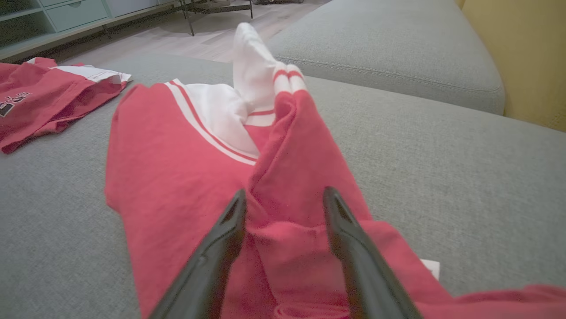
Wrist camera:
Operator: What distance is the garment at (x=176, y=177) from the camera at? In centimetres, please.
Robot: Approx. 11.3cm.
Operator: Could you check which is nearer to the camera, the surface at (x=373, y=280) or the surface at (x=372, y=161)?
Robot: The surface at (x=373, y=280).
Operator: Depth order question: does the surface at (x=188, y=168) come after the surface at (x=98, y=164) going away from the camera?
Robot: No.
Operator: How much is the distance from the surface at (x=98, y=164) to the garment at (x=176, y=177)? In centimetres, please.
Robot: Approx. 13.9cm.
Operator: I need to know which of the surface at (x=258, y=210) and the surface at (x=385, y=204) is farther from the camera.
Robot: The surface at (x=385, y=204).
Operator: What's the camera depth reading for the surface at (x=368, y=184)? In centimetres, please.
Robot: Approx. 16.4cm.
